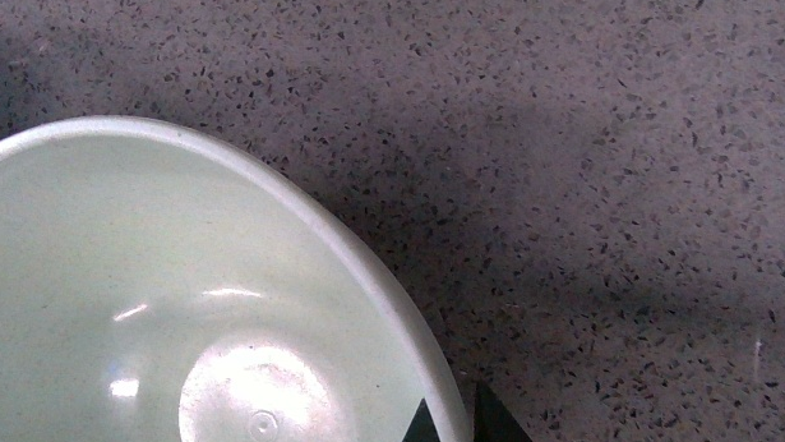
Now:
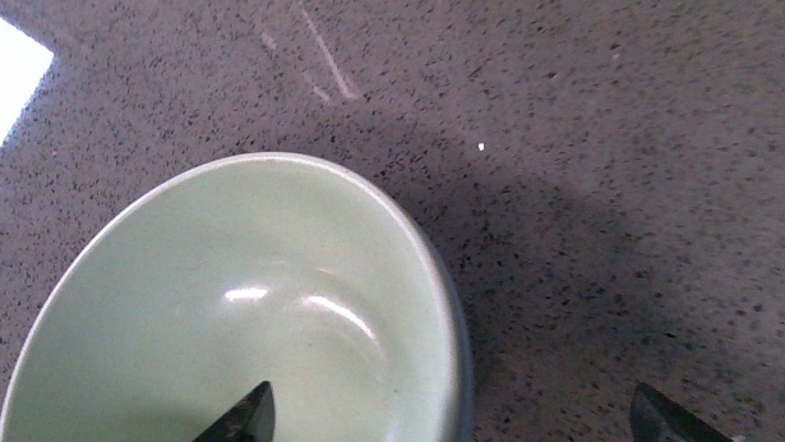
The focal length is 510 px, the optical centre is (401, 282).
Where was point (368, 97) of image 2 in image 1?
out of view
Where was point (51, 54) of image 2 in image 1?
out of view
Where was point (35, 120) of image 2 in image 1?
out of view
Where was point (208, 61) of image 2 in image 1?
out of view
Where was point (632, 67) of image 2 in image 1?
out of view
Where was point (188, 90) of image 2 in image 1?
out of view
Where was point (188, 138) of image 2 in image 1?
out of view
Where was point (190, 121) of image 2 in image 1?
out of view
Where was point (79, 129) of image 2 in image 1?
out of view
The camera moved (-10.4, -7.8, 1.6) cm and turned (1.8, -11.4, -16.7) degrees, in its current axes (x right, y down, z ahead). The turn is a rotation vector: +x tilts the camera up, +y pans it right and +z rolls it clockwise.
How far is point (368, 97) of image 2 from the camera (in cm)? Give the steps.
Match in image 1: out of view, so can't triangulate
Depth by eye ≈ 22.0 cm
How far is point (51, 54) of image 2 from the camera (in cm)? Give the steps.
Match in image 1: out of view, so can't triangulate
Depth by eye ≈ 28.8 cm
